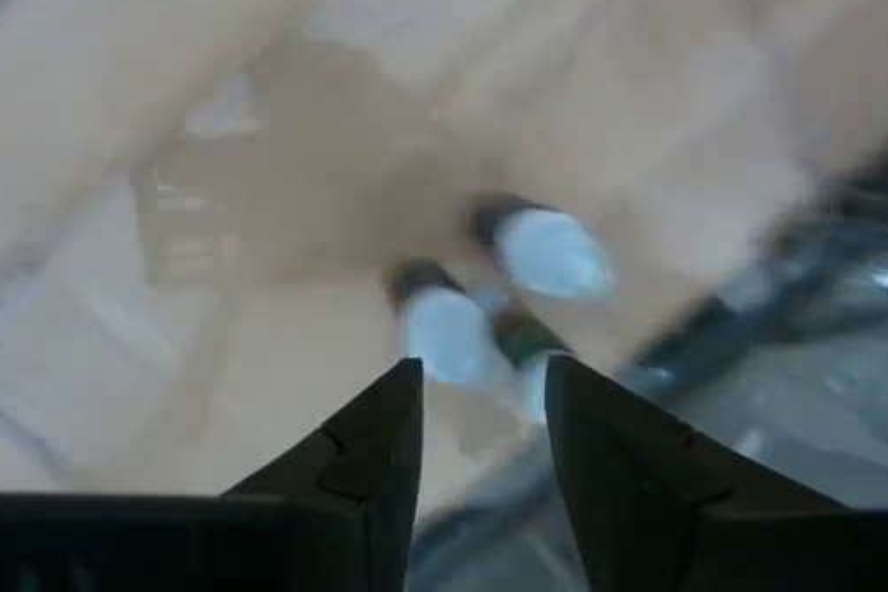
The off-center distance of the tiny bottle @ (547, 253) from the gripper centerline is 2.0 centimeters to the right.
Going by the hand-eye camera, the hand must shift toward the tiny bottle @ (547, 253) up.
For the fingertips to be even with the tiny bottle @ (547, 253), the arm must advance 2.7 centimeters.
